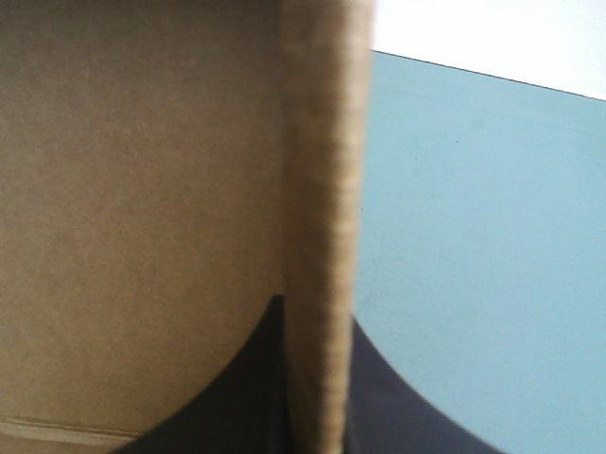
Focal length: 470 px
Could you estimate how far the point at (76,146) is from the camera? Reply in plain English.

Seen from the camera, the point at (76,146) lies at a depth of 16.8 centimeters.

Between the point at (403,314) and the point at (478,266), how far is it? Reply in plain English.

A straight line from the point at (478,266) to the point at (403,314) would be 9.3 centimeters long.

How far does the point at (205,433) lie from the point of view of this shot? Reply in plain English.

The range from the camera to the point at (205,433) is 6.3 centimeters.

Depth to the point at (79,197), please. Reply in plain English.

The point at (79,197) sits 17.3 centimeters from the camera.

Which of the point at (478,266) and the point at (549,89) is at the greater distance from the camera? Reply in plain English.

Ranking the point at (478,266) and the point at (549,89) by depth, the farther comes out as the point at (549,89).

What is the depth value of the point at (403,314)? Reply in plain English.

Relative to the camera, the point at (403,314) sits at a depth of 44.7 centimeters.

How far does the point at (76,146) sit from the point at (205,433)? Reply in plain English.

The estimated distance from the point at (76,146) to the point at (205,433) is 13.6 centimeters.

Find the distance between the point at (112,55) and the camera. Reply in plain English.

From where the picture was taken, the point at (112,55) is about 16.1 centimeters away.

